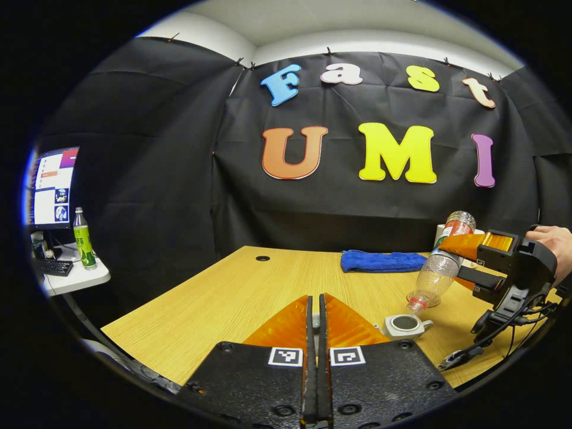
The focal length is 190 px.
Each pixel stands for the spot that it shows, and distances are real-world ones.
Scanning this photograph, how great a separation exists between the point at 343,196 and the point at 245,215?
458mm

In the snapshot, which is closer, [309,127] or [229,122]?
[309,127]

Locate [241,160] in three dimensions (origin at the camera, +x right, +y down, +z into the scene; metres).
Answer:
(-0.217, -0.288, 0.858)

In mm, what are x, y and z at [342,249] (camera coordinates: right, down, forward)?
(231, 165, 751)

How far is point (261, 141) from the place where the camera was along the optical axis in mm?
859

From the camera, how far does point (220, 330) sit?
0.821ft

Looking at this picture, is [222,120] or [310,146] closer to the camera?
[310,146]

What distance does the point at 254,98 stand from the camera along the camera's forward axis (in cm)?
87.4

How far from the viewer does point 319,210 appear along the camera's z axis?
2.494 ft

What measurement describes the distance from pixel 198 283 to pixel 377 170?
76.7 centimetres

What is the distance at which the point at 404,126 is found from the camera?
630 millimetres

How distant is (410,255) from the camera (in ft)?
1.94

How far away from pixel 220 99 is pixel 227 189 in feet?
1.92

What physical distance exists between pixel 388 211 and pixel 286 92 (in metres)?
0.86

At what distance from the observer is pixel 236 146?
2.834 ft

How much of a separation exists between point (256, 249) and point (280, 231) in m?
0.14

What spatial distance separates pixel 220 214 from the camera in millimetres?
894

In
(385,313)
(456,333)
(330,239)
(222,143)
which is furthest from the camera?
(222,143)

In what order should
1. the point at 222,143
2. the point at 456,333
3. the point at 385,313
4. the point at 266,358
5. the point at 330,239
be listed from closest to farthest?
the point at 266,358 → the point at 456,333 → the point at 385,313 → the point at 330,239 → the point at 222,143

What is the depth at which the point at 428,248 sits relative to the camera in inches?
24.87

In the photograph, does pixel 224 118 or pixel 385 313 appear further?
pixel 224 118

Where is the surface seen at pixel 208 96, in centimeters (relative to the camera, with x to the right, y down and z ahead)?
(-44.1, -69.6, 75.9)

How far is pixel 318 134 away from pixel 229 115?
513mm
